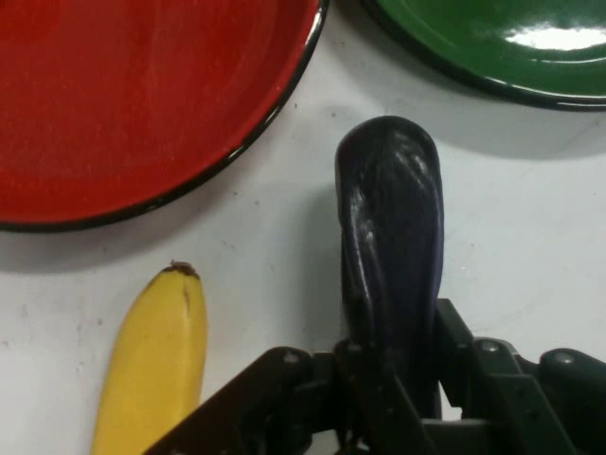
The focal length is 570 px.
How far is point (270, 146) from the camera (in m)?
0.244
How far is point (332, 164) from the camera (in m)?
0.242
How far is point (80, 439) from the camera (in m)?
0.230
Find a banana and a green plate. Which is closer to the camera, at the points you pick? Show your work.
Banana: at (152, 386), depth ≈ 18.6 cm
Green plate: at (533, 51), depth ≈ 24.0 cm
Comparison: 18.6 < 24.0
Closer to the camera: banana
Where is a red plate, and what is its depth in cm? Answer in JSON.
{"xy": [131, 99], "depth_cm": 24.8}
